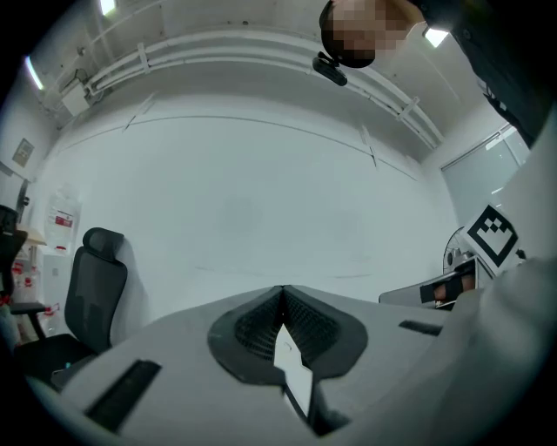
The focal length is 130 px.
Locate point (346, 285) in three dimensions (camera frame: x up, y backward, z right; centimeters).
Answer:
(-38.8, -70.2, 41.4)

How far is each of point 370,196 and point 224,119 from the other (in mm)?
1350

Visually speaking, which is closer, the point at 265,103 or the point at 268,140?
the point at 268,140

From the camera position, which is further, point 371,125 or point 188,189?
point 371,125

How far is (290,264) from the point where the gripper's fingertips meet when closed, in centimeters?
60.0

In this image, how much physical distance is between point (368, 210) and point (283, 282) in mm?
814

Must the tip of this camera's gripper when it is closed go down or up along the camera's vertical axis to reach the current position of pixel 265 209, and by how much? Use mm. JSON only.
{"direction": "up", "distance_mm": 122}

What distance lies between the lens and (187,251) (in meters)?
0.597

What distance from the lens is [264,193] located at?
2.499 feet

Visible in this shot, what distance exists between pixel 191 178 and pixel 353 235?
1.106m

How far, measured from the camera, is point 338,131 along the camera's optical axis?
110.3cm

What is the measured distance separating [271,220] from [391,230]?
99.1cm

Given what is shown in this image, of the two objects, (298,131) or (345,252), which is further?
(298,131)

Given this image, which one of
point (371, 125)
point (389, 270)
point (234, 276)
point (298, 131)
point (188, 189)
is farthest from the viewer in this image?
point (371, 125)

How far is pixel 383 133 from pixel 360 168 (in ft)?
3.801

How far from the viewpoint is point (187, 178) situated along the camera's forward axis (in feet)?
2.290

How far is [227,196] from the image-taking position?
71.7cm

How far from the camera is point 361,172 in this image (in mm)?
993

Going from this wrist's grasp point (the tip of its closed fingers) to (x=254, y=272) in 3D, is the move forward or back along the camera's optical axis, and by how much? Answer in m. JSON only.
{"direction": "forward", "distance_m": 0.527}

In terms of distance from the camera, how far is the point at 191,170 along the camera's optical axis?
71.5 centimetres

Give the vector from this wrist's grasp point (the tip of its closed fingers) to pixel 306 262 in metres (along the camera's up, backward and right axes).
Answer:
(-0.174, -0.589, 0.147)

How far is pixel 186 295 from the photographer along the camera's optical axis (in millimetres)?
536

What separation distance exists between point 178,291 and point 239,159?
2.783 ft

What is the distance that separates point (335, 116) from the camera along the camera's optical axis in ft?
3.926

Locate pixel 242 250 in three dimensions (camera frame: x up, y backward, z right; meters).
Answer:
(-0.149, -0.655, -0.187)

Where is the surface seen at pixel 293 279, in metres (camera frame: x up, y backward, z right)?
(-0.307, -0.662, 0.080)

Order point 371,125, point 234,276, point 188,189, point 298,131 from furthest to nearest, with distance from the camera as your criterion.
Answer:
1. point 371,125
2. point 298,131
3. point 188,189
4. point 234,276
